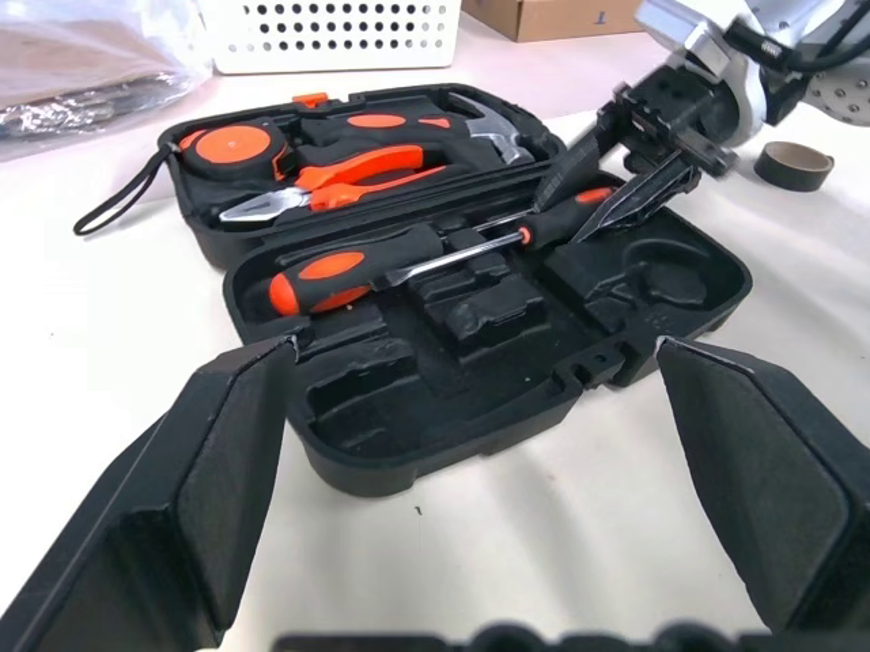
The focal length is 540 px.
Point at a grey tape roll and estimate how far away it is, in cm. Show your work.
Position in the image: (797, 165)
Edges: (760, 156), (825, 177)
Span in pixels = √((825 - 760)² + (177 - 156)²) = 68 px
Actual span ≈ 4.8 cm
Depth = focal length · actual span / span in pixels = 540 · 4.8 / 68 = 38.1 cm
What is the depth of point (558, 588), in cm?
18.0
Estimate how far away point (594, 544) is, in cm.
19.2
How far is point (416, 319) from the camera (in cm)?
25.2
